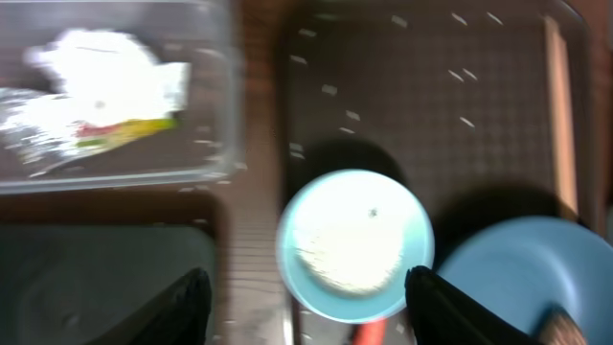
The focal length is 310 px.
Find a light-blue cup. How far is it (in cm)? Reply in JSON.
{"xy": [341, 192], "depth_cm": 26.8}
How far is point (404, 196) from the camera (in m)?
0.244
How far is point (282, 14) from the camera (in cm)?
28.3
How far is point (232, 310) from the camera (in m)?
0.281
